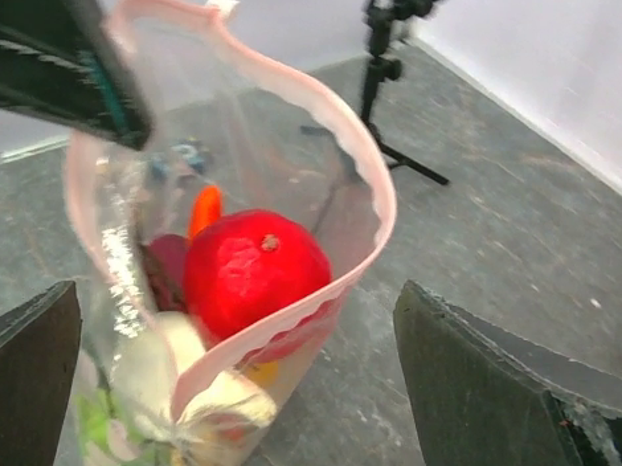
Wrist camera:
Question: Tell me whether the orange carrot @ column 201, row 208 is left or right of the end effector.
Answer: Left

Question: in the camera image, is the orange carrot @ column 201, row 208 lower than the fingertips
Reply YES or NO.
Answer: NO

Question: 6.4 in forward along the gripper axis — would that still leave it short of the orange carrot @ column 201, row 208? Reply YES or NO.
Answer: NO

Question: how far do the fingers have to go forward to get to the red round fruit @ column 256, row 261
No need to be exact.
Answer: About 0.06 m

